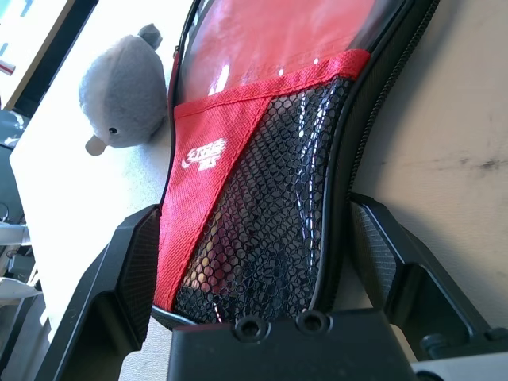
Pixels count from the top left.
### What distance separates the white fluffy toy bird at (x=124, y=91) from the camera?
21.3 cm

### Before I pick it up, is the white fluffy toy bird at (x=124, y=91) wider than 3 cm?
yes

